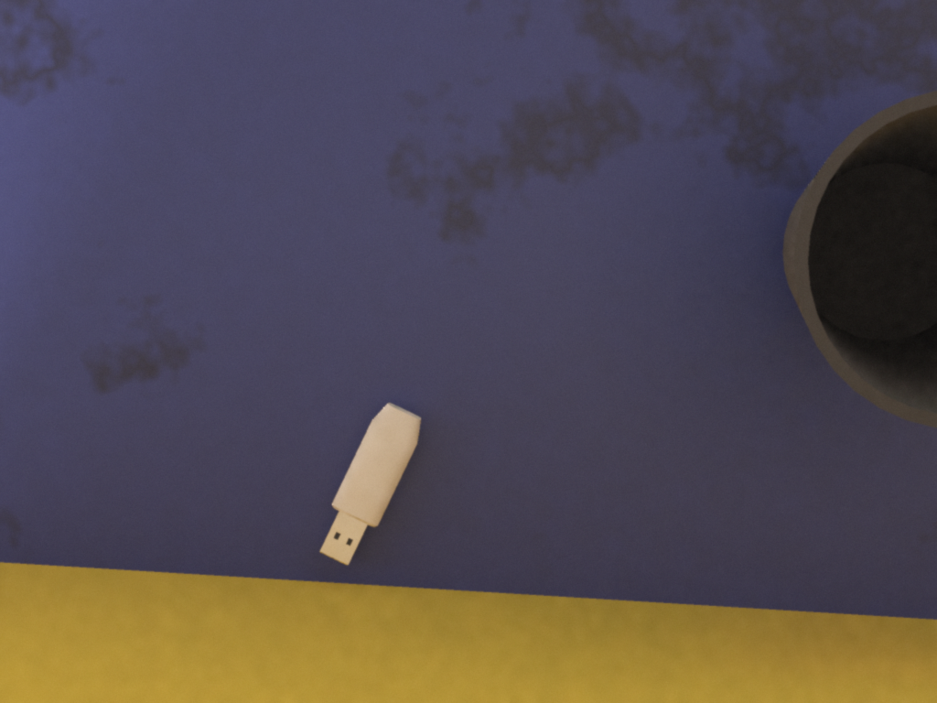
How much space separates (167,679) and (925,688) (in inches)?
6.59

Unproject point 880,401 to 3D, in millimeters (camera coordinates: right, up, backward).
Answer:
(89, -11, -563)

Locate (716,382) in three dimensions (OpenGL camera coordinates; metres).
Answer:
(0.064, -0.008, -0.676)

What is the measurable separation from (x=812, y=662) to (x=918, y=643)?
4.8 cm

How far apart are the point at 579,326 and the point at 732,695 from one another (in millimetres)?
150

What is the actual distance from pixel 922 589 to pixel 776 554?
3.9 centimetres

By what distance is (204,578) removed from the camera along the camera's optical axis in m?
0.67

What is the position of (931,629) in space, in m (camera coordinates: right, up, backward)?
(0.117, -0.070, -0.662)

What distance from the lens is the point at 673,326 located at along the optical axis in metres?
0.68

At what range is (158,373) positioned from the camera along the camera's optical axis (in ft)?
2.22

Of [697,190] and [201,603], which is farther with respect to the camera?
[697,190]

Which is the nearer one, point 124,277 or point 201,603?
point 201,603

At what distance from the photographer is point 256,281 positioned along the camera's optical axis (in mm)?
675

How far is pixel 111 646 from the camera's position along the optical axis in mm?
564

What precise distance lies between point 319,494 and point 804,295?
0.17 m

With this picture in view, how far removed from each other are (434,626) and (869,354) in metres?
0.13

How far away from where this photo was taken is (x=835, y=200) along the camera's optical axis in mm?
670

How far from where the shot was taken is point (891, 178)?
2.196 ft

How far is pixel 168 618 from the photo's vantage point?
0.61 meters

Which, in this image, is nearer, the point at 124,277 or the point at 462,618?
the point at 462,618

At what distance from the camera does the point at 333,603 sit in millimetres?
644
